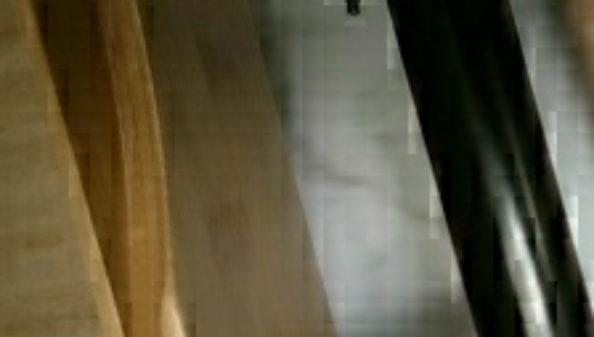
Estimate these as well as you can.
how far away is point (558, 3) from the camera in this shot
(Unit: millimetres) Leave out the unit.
222
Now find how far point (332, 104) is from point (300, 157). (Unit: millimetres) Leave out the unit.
18
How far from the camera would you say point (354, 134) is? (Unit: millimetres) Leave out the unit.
238
